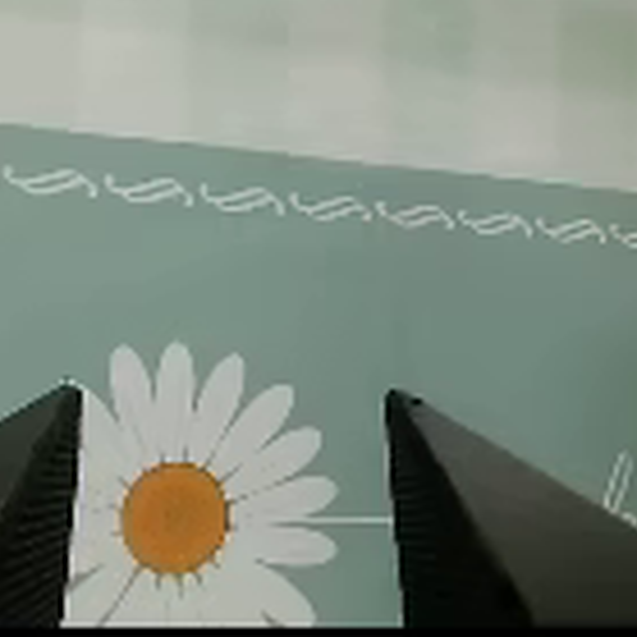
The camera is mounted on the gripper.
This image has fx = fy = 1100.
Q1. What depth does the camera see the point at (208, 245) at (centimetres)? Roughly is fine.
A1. approximately 39 centimetres

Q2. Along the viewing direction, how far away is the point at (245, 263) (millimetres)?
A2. approximately 393 millimetres

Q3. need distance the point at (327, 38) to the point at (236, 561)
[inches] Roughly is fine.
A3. approximately 8 inches

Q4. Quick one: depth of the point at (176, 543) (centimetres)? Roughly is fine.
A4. approximately 38 centimetres

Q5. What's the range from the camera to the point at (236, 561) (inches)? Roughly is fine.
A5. approximately 15 inches

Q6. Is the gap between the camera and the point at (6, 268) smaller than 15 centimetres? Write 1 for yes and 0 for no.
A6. 0

